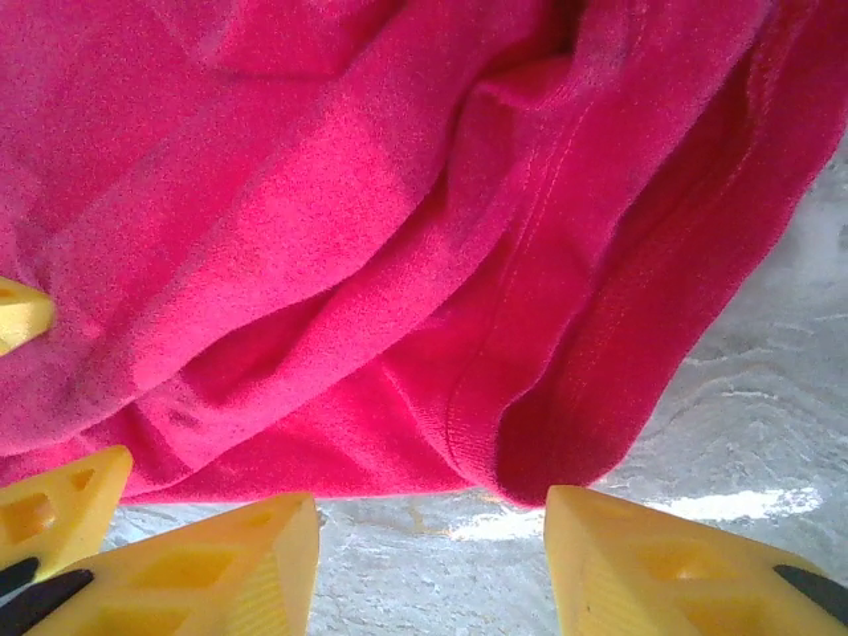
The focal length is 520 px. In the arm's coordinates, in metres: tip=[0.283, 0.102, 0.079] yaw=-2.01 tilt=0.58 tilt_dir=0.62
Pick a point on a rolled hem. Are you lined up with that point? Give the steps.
Rolled hem: pixel (530, 437)
Spot straight below the gripper: (500, 447)
Gap right in the picture ≈ 0.004 m
Gap up in the picture ≈ -0.001 m
Picture right, in the arm's axes = (cos(yaw), sin(yaw)) = (cos(-2.01), sin(-2.01)) = (-0.425, -0.905)
Picture up, in the arm's axes = (-sin(yaw), cos(yaw)) = (0.905, -0.425)
Move = gap right × picture right + gap up × picture up = 0.004 × (-0.425, -0.905) + (-0.001) × (0.905, -0.425) = (-0.003, -0.003) m
Target = tip + move = (0.283, 0.102) + (-0.003, -0.003) = (0.280, 0.099) m
Distance to move = √((-0.003)² + (-0.003)²) = 0.004 m
Lined up (within 0.02 m)? 0.004 < 0.02, so yes
